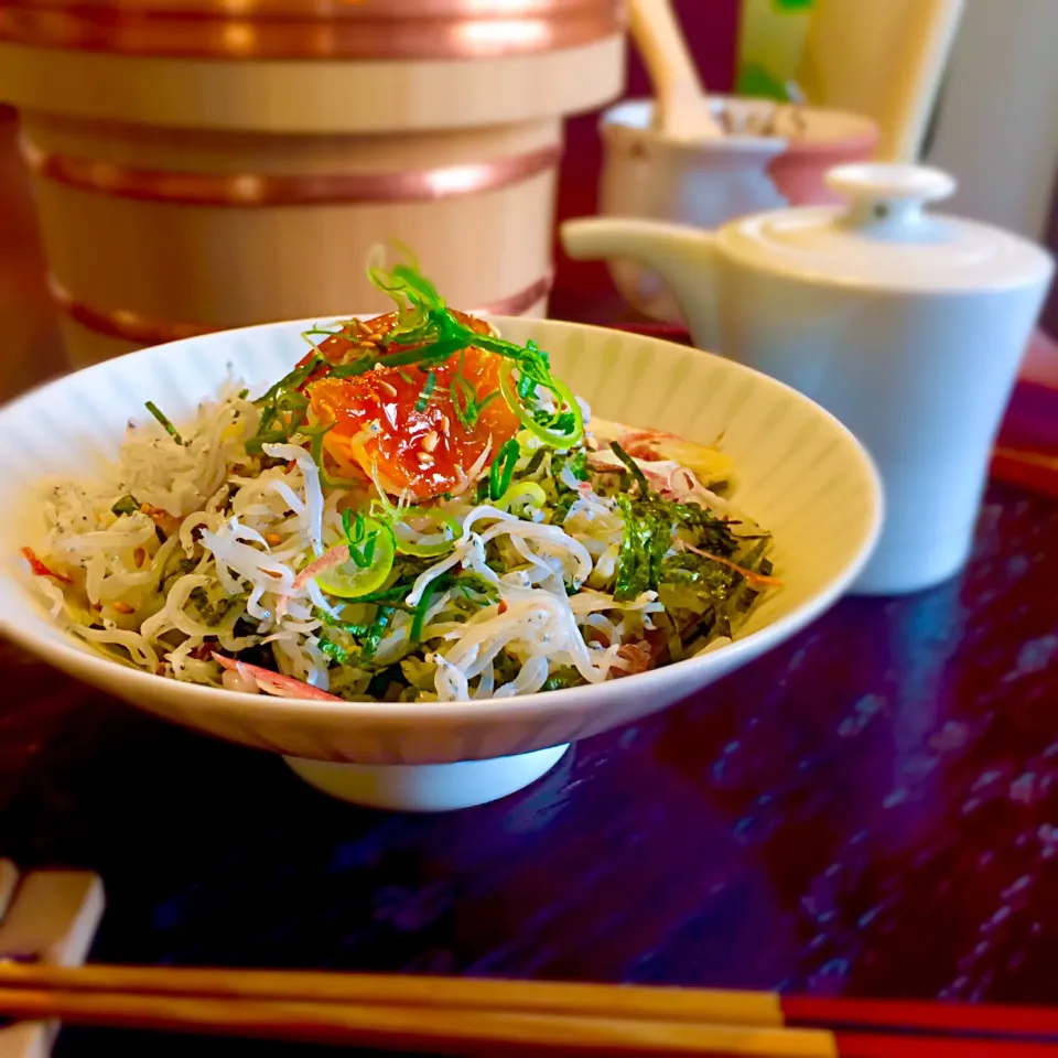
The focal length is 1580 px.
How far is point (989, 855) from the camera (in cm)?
36.1
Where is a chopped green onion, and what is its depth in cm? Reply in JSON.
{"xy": [550, 423], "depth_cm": 37.0}
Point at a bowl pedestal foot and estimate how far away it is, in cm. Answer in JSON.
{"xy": [427, 779], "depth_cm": 35.4}
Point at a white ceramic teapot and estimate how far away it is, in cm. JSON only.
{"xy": [866, 333], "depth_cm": 42.0}
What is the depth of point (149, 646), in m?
0.34
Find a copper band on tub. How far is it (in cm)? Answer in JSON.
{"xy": [285, 186], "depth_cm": 48.4}
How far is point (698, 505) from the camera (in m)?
0.38
